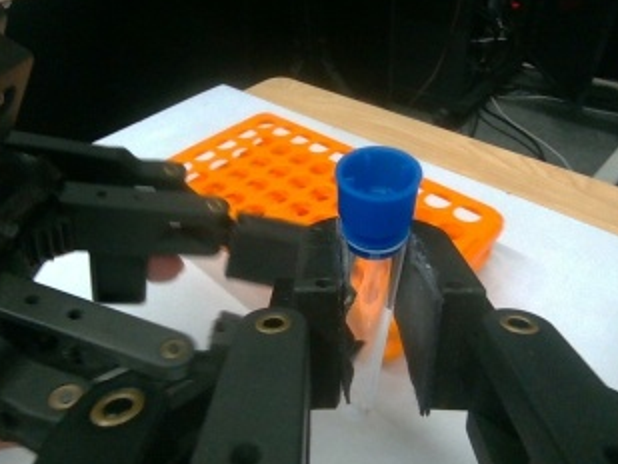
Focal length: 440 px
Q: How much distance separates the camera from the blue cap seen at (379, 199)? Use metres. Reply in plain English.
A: In camera coordinates, the blue cap seen at (379, 199) has a depth of 0.068 metres.
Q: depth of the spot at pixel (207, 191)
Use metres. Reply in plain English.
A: The z-distance from the camera to the spot at pixel (207, 191) is 0.324 metres.
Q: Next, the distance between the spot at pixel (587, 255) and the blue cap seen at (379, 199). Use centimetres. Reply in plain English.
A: The spot at pixel (587, 255) and the blue cap seen at (379, 199) sit about 30.5 centimetres from each other.
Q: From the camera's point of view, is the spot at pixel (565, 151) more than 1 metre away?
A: Yes.
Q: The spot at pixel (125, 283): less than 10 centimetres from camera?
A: No.
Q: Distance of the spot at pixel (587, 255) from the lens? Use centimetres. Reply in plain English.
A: From the viewpoint of this photo, the spot at pixel (587, 255) is 30.5 centimetres away.
